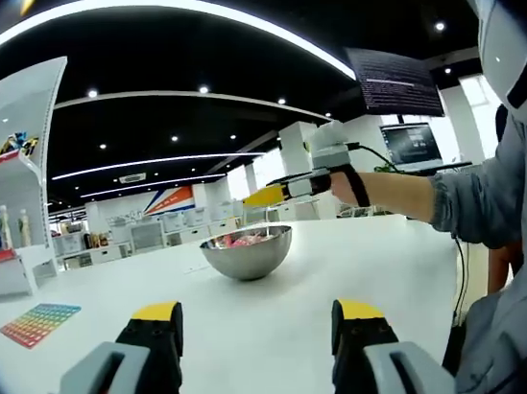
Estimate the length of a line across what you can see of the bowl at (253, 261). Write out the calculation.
True span ~ 15.6 cm
Edges: (207, 260), (288, 248)
Apparent span = sqrt((288 - 207)**2 + (260 - 248)**2) = 82 px
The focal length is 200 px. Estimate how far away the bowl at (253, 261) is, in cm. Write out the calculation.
Distance = focal length * true span / apparent span = 200 * 15.6 / 82 = 38.0 cm
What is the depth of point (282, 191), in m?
0.292
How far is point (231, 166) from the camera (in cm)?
613.5
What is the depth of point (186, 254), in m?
0.790
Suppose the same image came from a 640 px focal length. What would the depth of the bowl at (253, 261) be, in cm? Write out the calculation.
Distance = focal length * true span / apparent span = 640 * 15.6 / 82 = 121.8 cm
